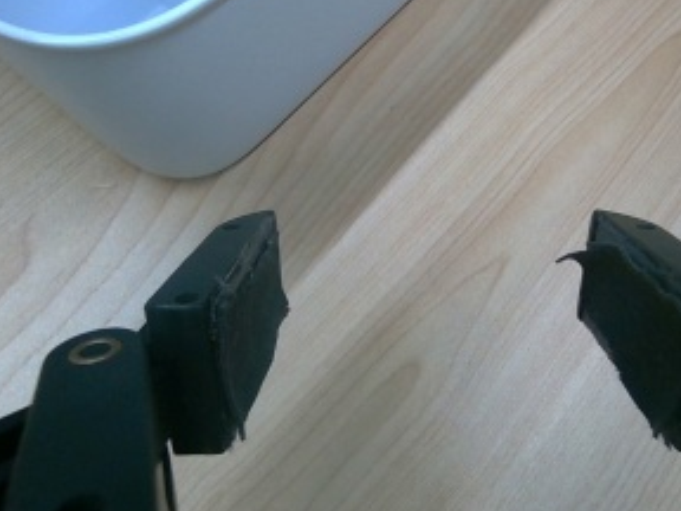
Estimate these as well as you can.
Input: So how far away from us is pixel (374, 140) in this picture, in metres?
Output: 0.193
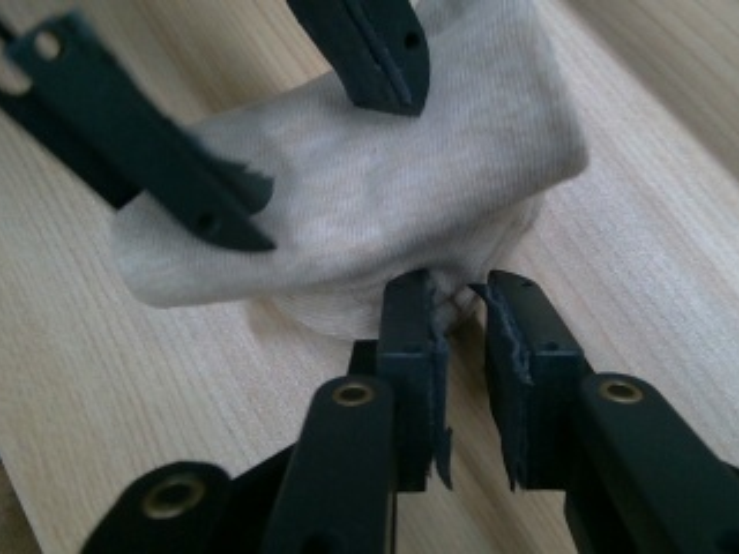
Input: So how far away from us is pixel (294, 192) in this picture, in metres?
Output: 0.090
